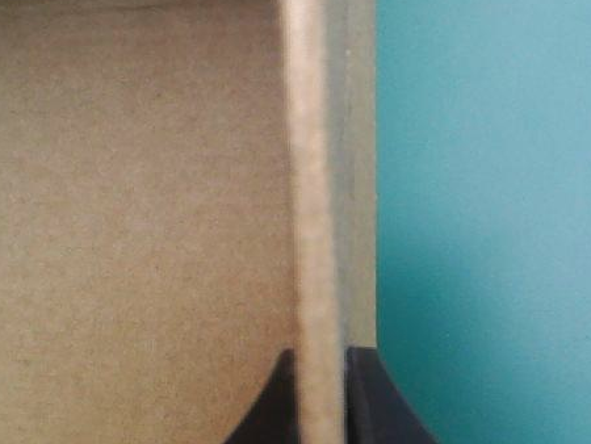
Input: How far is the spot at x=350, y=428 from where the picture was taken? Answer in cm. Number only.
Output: 9.7
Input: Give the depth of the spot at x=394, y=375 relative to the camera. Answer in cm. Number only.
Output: 30.7
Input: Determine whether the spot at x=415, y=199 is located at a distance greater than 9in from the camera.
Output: Yes
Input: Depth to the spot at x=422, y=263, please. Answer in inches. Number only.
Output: 12.4
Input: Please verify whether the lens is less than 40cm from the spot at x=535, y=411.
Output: Yes
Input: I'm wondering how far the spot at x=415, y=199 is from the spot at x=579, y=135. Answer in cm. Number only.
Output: 8.3
